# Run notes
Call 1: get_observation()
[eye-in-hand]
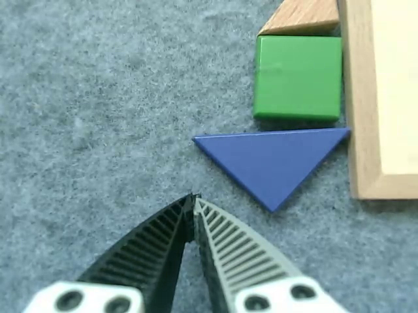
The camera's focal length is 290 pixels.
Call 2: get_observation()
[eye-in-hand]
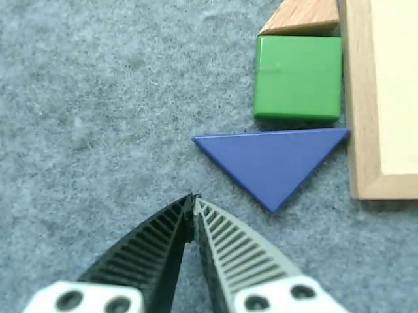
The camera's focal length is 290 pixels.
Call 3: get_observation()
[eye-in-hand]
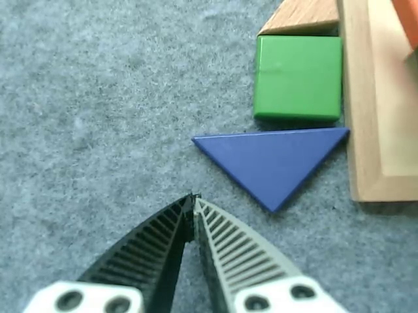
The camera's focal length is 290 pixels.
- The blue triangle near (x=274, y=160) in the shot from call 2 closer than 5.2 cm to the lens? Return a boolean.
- False
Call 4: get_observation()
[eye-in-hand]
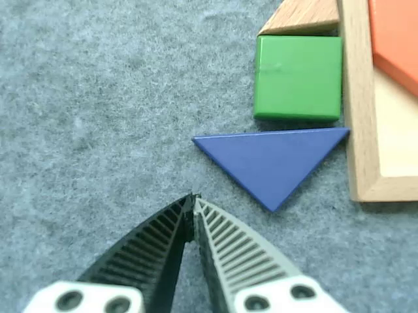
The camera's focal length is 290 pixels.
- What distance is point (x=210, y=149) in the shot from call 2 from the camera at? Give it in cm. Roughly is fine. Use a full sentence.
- The z-distance from the camera to point (x=210, y=149) in the shot from call 2 is 12 cm.
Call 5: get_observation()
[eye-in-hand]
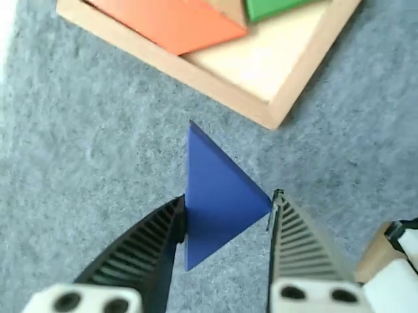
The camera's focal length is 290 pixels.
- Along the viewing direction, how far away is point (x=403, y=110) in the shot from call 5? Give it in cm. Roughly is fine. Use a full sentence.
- The z-distance from the camera to point (x=403, y=110) in the shot from call 5 is 14 cm.
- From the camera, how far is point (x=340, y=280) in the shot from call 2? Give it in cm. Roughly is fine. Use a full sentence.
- The distance between the lens and point (x=340, y=280) in the shot from call 2 is 12 cm.
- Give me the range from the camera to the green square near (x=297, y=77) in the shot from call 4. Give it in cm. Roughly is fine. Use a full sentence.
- The z-distance from the camera to the green square near (x=297, y=77) in the shot from call 4 is 12 cm.
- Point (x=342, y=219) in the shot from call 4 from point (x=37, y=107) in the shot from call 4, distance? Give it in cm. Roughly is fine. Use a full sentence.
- The straight-line distance between point (x=342, y=219) in the shot from call 4 and point (x=37, y=107) in the shot from call 4 is 14 cm.
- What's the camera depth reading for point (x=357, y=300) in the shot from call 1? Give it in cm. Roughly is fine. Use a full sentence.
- In camera coordinates, point (x=357, y=300) in the shot from call 1 has a depth of 12 cm.
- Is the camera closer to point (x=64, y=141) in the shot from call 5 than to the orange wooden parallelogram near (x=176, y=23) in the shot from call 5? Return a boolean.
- False
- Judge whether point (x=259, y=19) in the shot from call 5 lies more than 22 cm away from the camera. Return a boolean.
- False
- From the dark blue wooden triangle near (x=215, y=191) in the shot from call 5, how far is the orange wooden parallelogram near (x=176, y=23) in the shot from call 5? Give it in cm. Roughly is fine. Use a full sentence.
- The distance separating the dark blue wooden triangle near (x=215, y=191) in the shot from call 5 and the orange wooden parallelogram near (x=176, y=23) in the shot from call 5 is roughly 8 cm.
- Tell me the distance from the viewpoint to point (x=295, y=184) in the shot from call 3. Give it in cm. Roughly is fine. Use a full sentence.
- Point (x=295, y=184) in the shot from call 3 lies at roughly 12 cm from the camera.
